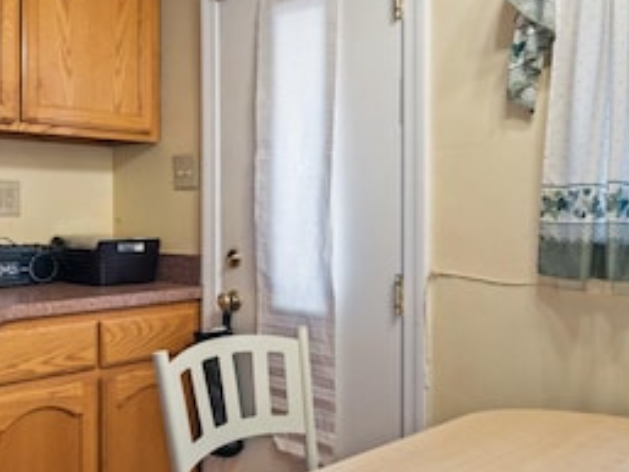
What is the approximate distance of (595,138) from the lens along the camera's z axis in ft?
5.41

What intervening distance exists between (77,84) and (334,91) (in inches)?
37.3

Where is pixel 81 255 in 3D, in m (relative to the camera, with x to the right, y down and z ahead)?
(-0.80, 0.06, 2.63)

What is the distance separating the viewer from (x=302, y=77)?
2308 millimetres

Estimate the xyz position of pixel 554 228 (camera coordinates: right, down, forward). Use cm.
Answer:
(53, -2, 172)

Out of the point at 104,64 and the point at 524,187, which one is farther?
the point at 104,64

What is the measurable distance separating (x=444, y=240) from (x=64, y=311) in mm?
1112

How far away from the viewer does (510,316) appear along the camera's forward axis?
1899 millimetres

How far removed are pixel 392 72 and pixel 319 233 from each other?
1.71 ft

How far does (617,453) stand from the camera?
136cm

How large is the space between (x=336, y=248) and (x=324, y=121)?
377 mm

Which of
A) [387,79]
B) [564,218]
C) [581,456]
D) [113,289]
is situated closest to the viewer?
[581,456]

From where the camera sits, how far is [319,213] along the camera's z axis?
228cm

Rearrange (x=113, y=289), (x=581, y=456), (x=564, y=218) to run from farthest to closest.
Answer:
(x=113, y=289) → (x=564, y=218) → (x=581, y=456)

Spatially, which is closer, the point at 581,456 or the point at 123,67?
the point at 581,456

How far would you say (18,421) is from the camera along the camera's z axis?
7.11ft

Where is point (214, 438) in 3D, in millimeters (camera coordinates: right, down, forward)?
(-198, 394, 1545)

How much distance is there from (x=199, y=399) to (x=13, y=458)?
891 mm

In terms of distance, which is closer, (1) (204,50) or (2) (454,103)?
(2) (454,103)

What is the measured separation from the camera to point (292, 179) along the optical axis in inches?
92.4

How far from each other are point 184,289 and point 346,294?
66 cm

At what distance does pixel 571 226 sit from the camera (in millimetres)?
1685

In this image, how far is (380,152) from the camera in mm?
2132
